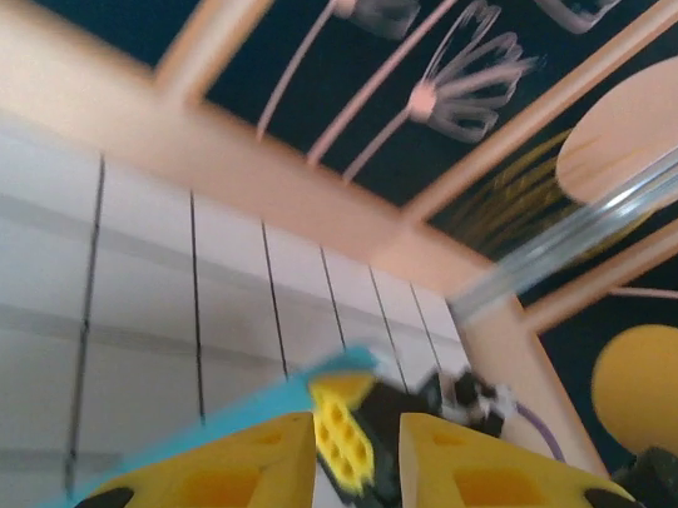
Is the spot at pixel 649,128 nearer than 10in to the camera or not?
No.

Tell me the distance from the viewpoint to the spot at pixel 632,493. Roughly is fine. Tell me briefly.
Estimated at 9in.

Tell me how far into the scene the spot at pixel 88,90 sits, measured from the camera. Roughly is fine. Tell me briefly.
18in, roughly.

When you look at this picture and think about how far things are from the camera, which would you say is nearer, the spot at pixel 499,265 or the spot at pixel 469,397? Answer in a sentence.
Pretty sure it's the spot at pixel 469,397.

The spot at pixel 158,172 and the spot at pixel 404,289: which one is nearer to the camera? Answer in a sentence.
The spot at pixel 158,172 is in front.

